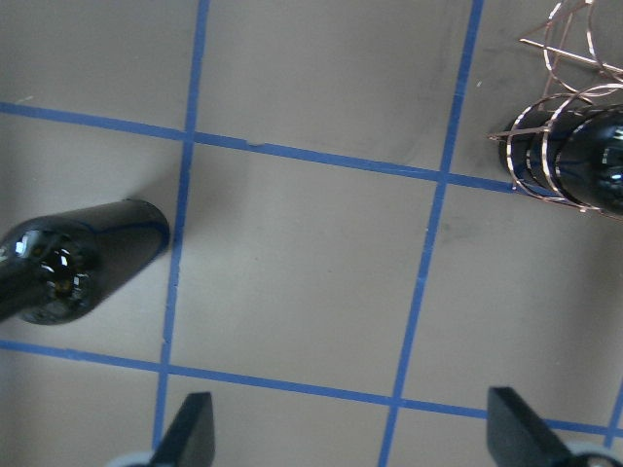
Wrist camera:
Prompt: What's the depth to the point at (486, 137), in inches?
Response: Around 17in.

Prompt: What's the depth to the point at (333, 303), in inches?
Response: Around 18in.

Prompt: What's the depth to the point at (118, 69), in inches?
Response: Around 16in.

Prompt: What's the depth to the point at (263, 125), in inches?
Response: Around 17in.

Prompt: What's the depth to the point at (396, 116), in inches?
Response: Around 17in.

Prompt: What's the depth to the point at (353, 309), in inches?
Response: Around 18in.

